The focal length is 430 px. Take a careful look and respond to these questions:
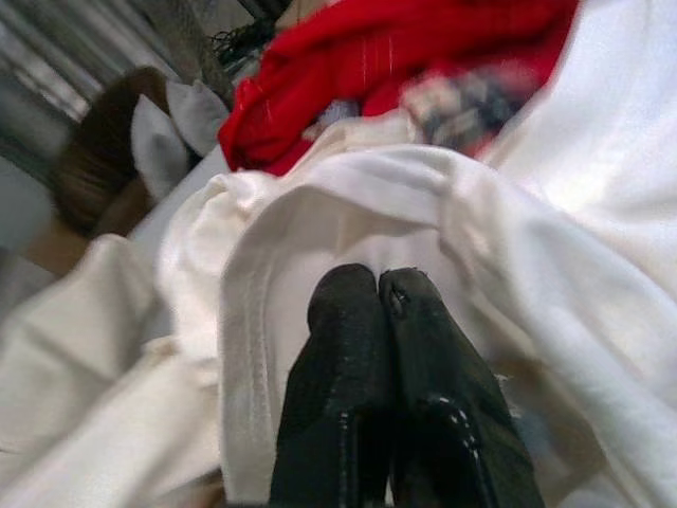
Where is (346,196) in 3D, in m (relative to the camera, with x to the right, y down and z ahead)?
(0.001, -0.015, 0.107)

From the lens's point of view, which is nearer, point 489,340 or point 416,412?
point 416,412

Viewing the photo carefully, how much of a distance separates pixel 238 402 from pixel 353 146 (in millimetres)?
144

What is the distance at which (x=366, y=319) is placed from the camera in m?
0.073

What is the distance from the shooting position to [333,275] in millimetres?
88

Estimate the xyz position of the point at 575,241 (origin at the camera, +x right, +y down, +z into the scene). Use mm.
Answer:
(47, -3, 88)

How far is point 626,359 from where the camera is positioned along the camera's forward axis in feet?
0.258

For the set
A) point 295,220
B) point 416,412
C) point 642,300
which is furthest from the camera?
point 295,220

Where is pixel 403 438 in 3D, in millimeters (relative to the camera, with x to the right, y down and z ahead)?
(9, 26, 63)

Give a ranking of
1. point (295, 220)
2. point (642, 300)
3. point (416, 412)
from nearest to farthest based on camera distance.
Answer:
point (416, 412) < point (642, 300) < point (295, 220)

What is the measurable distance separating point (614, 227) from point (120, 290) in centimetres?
37.0

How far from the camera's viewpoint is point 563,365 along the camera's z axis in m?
0.078

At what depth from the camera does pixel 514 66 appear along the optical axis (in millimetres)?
243

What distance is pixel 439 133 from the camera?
0.605ft

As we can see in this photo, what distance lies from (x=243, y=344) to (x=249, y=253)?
0.022m

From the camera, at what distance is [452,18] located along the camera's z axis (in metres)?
0.233

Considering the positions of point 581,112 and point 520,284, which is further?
point 581,112

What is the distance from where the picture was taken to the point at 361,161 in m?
0.109

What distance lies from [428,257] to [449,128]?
0.100 meters

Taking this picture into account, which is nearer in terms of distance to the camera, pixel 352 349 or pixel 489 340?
pixel 352 349

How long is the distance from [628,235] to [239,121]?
221 mm

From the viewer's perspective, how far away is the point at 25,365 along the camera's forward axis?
0.285m

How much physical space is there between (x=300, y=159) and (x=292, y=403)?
19.6 cm
